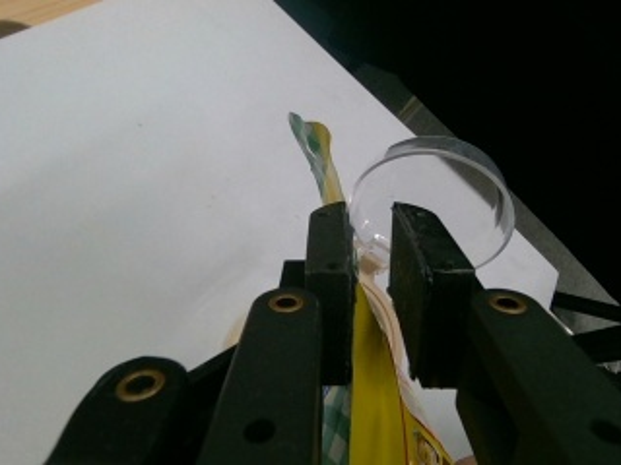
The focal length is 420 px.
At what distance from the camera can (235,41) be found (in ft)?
1.316

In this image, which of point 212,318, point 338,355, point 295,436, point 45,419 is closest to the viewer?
point 295,436

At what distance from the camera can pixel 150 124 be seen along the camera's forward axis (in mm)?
327

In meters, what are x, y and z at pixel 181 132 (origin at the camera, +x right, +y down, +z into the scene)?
(-0.101, -0.079, 0.336)

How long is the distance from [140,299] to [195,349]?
48 mm

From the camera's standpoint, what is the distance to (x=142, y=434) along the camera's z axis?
0.052 metres

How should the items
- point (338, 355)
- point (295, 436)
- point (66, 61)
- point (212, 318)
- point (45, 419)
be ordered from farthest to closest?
1. point (66, 61)
2. point (212, 318)
3. point (45, 419)
4. point (338, 355)
5. point (295, 436)

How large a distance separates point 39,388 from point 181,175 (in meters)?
0.163

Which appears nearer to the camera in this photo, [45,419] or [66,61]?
[45,419]

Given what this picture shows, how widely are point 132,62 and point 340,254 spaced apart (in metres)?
0.328

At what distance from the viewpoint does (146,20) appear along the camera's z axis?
0.366 metres

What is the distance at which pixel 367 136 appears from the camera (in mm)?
426

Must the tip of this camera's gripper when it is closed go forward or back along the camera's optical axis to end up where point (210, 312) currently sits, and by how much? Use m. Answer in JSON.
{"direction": "forward", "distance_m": 0.178}

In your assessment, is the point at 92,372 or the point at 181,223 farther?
the point at 181,223

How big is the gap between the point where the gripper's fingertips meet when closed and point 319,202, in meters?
0.256

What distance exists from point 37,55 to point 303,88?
8.56 inches

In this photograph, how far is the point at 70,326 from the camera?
0.252 m

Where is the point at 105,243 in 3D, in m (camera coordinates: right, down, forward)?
(-0.133, 0.007, 0.279)

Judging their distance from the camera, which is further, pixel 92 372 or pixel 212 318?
pixel 212 318

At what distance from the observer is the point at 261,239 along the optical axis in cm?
32.8

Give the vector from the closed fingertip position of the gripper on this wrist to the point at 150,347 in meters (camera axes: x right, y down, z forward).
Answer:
(-0.114, 0.070, 0.154)

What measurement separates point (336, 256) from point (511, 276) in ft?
1.333

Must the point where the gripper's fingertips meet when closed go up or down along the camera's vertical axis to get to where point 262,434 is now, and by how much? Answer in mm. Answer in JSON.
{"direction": "down", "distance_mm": 23}

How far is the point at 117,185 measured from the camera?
29.8 centimetres

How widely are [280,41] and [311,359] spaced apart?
0.424 metres

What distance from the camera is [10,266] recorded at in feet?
0.827

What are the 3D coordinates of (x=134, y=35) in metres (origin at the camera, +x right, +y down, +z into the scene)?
(-0.145, -0.164, 0.354)
